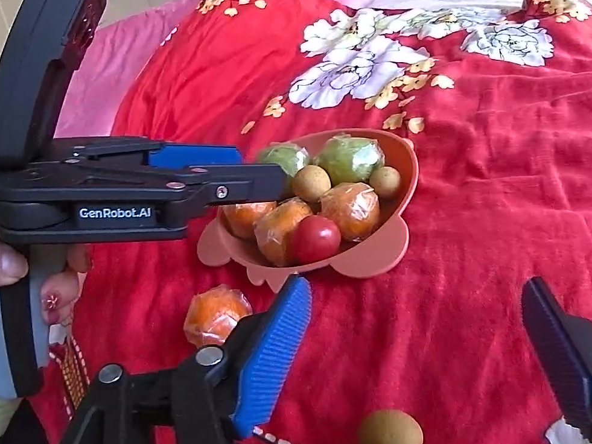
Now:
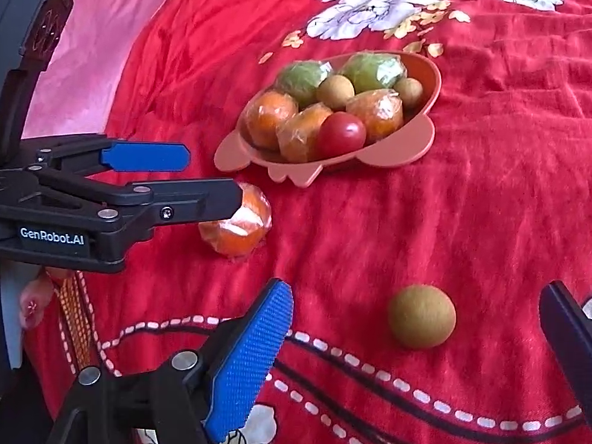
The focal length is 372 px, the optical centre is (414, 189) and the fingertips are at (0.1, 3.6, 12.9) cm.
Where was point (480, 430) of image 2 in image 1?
out of view
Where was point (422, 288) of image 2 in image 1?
[390, 413]
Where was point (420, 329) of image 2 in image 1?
out of view
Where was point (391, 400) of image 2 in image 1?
out of view
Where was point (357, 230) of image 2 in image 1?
[332, 343]
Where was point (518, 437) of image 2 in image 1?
out of view
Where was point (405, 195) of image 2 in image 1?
[378, 310]
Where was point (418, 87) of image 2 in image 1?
[395, 177]
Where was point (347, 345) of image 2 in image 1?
out of view
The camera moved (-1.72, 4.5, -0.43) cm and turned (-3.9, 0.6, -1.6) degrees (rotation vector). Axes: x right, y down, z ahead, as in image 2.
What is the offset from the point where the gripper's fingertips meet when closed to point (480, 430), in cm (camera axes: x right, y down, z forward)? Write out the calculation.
Same point in image 1: out of view, so can't triangulate
Estimated depth ≈ 11.5 cm
Right of the camera ≈ 2.4 cm
Down from the camera ≈ 9.0 cm
From the fingertips = (right, down, depth) - fingertips = (2.4, 9.0, 11.5) - (0.1, 3.6, 12.9) = (2.3, 5.4, -1.4) cm
Between the fingers? no
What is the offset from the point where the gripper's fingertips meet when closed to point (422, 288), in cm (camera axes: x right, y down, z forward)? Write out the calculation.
Same point in image 1: (390, 413)
Lens distortion: too large to triangulate
Estimated depth ≈ 14.4 cm
Right of the camera = (x - centre x) · depth / focal length = (422 - 414) · 14.4 / 372 = 0.3 cm
Down from the camera = (y - centre y) · depth / focal length = (288 - 189) · 14.4 / 372 = 3.8 cm
From the fingertips = (right, down, depth) - fingertips = (0.3, 3.8, 14.4) - (0.1, 3.6, 12.9) = (0.2, 0.2, 1.5) cm
Between the fingers? maybe
